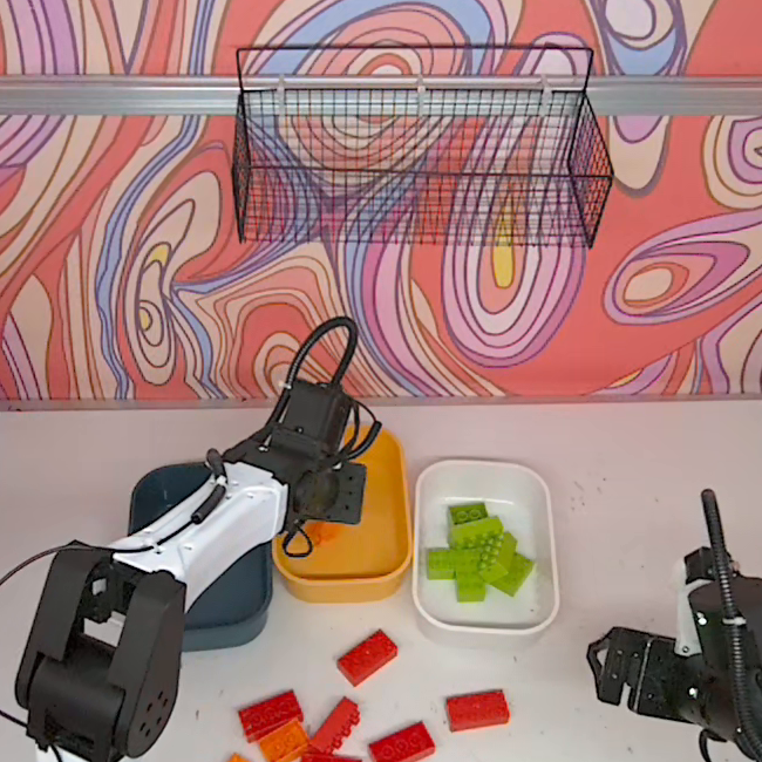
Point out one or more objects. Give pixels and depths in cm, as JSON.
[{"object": "small orange lego brick", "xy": [278, 746], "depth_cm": 89.9}, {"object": "green lego brick", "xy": [487, 535], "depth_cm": 106.3}, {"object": "long green lego brick", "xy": [441, 564], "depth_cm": 104.7}, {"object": "green lego brick", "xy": [514, 570], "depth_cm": 101.8}, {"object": "red lego brick", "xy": [266, 718], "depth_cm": 92.0}, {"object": "red lego brick", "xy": [364, 659], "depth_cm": 96.9}]
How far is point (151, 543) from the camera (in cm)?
60.7
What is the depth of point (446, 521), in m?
1.102
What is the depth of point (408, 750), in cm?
89.8
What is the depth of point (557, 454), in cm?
119.6
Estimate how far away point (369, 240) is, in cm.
111.1
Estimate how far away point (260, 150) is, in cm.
101.0
